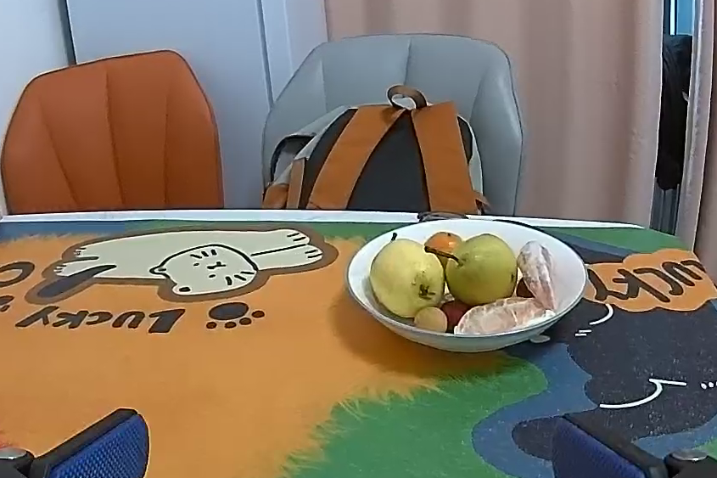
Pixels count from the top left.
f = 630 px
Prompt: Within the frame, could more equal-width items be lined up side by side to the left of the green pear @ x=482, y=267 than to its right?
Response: yes

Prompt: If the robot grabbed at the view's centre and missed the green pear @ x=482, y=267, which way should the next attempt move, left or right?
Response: right

